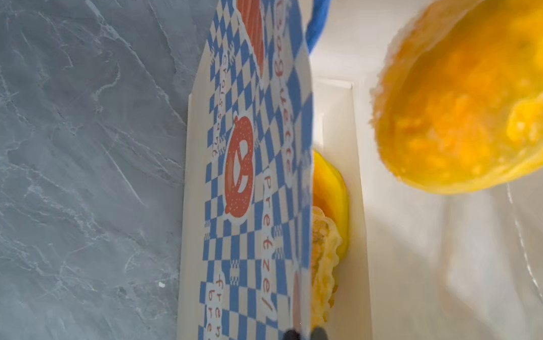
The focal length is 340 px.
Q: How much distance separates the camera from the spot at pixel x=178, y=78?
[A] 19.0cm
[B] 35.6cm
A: [B]
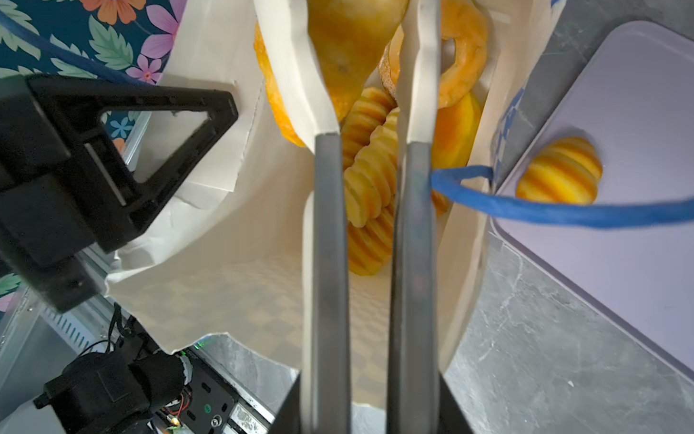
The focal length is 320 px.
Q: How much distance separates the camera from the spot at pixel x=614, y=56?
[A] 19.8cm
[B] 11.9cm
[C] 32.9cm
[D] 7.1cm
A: [C]
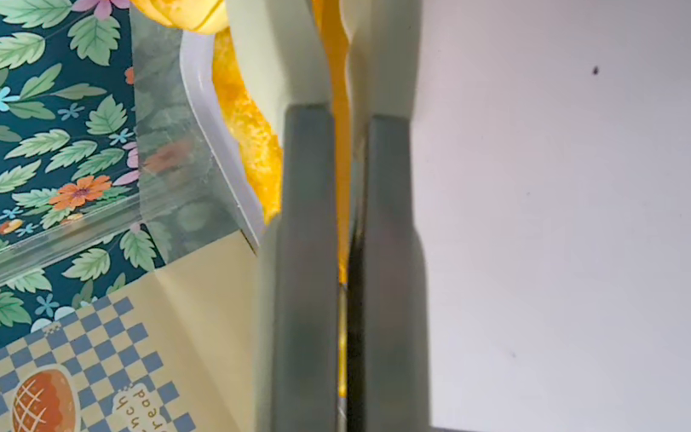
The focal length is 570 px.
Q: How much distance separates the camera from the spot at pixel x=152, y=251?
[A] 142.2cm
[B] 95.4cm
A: [B]
